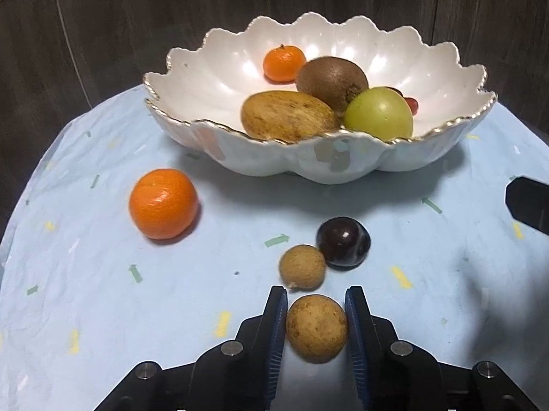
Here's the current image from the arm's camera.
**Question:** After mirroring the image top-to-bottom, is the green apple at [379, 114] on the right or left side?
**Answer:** right

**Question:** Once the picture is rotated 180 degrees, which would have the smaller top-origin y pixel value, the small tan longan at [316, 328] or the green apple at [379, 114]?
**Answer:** the small tan longan

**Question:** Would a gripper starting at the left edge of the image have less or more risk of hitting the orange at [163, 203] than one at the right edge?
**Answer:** more

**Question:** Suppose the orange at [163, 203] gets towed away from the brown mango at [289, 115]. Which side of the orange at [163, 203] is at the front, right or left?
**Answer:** left

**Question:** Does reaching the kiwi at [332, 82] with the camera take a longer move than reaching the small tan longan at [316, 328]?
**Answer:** yes

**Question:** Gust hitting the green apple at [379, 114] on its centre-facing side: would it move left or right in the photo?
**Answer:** right

